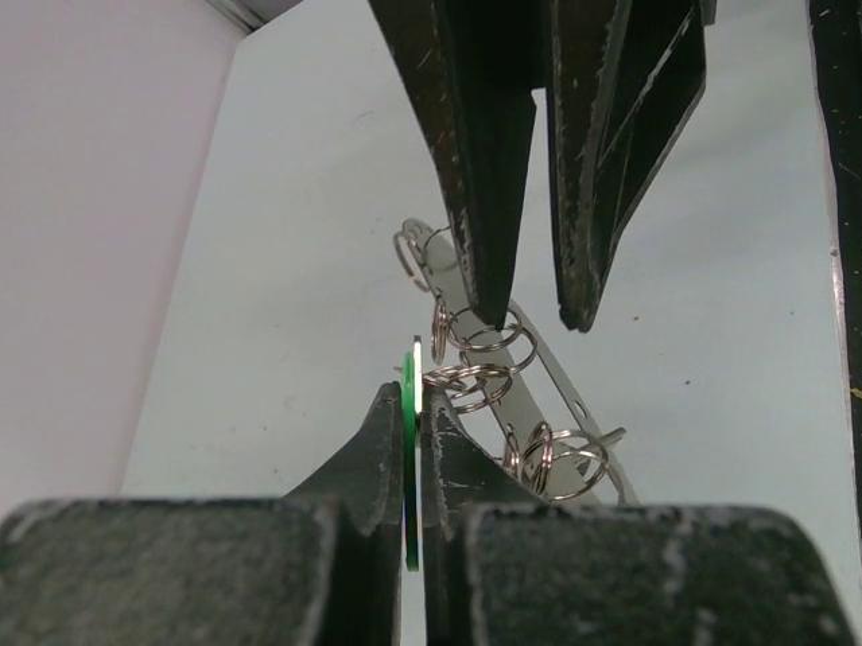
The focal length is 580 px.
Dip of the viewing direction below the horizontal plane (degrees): 49
